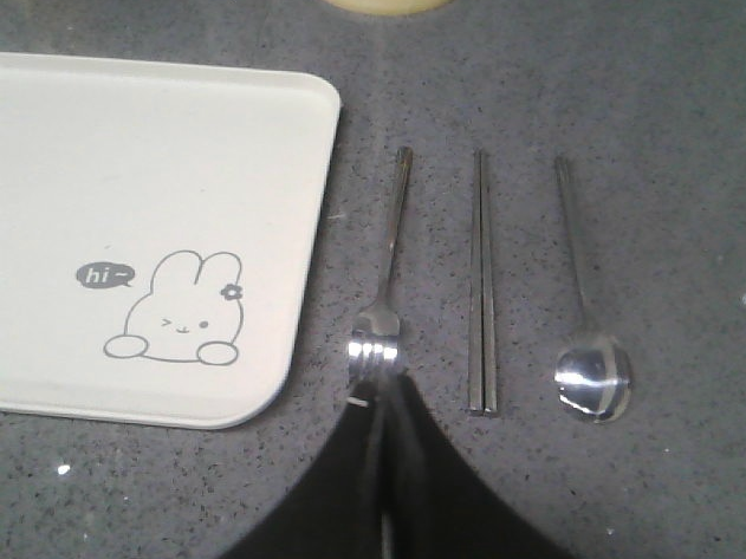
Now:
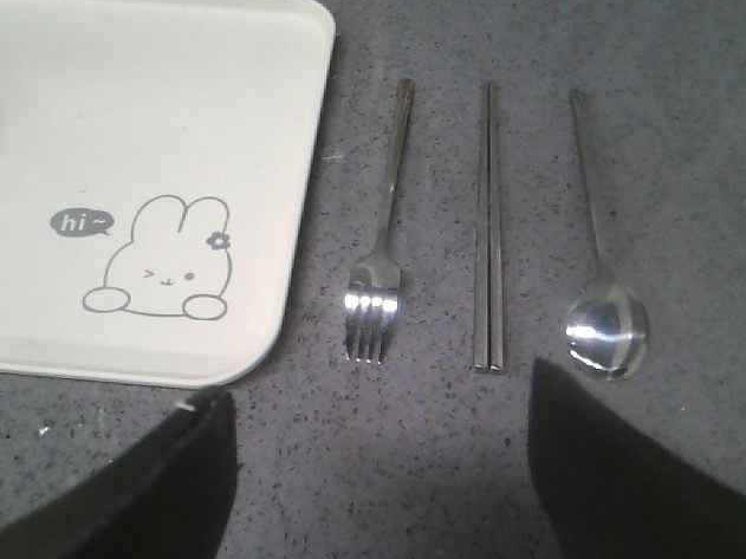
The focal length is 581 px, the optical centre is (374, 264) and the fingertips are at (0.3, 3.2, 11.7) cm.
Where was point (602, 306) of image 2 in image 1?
[588, 354]
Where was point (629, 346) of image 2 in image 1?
[614, 391]
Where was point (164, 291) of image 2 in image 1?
[180, 338]
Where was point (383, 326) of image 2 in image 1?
[384, 371]
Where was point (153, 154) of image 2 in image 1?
[172, 213]
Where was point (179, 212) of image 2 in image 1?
[195, 266]
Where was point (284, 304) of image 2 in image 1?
[292, 351]
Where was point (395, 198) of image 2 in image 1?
[395, 254]
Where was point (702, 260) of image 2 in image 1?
[681, 311]
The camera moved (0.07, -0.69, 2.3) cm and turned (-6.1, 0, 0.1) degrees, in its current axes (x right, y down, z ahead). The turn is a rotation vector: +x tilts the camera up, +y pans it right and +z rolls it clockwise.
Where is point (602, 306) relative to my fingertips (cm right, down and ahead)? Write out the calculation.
Match in image 1: (588, 354)
Lens distortion: small
With the camera's turn undone = (588, 354) rotated by (6.1, 0, -0.1) degrees = (586, 291)
Disparity in x = 586 - 602 = -16 px
Pixels from centre = 586 - 374 = 212 px
Depth = (focal length × move right - pixels from centre × move ahead) / disparity = (581 × 0.07 - 212 × 2.3) / (-16) = (40.67 - 487.6) / (-16) = -446.93 / (-16) = 27.9 cm
Right of the camera = (x - centre x) × depth / focal length = (602 - 374) × 27.9 / 581 = 10.9 cm
Down from the camera = (y - centre y) × depth / focal length = (306 - 264) × 27.9 / 581 = 2.0 cm
From the fingertips = (right, down, depth) - fingertips = (10.9, 2.0, 27.9) - (0.3, 3.2, 11.7) = (10.6, -1.2, 16.2) cm
Would closing now pinch that exact spot? no
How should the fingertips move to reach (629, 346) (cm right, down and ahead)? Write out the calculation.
Match in image 1: (614, 391)
Lens distortion: small
With the camera's turn undone = (614, 391) rotated by (6.1, 0, -0.1) degrees = (610, 327)
Disparity in x = 610 - 629 = -19 px
Pixels from centre = 610 - 374 = 236 px
Depth = (focal length × move right - pixels from centre × move ahead) / disparity = (581 × 0.07 - 236 × 2.3) / (-19) = (40.67 - 542.8) / (-19) = -502.13 / (-19) = 26.4 cm
Right of the camera = (x - centre x) × depth / focal length = (629 - 374) × 26.4 / 581 = 11.6 cm
Down from the camera = (y - centre y) × depth / focal length = (346 - 264) × 26.4 / 581 = 3.7 cm
From the fingertips = (right, down, depth) - fingertips = (11.6, 3.7, 26.4) - (0.3, 3.2, 11.7) = (11.3, 0.5, 14.7) cm
Would closing now pinch that exact spot? no
